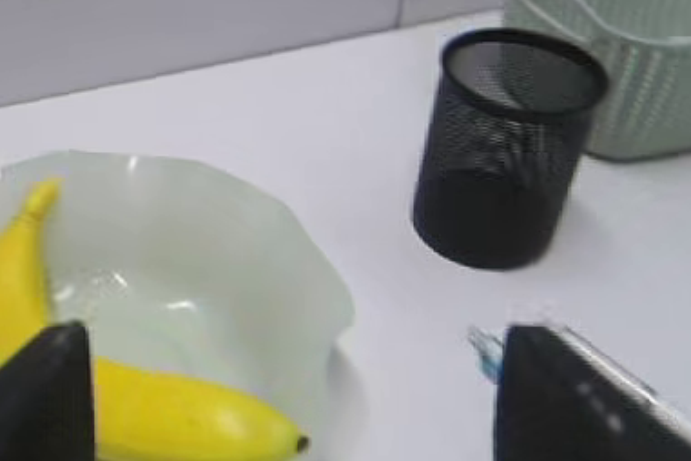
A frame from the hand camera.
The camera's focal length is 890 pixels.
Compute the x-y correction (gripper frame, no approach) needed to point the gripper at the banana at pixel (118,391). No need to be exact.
0.06m left / 0.13m down.
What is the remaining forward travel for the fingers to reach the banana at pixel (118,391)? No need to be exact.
0.18m.
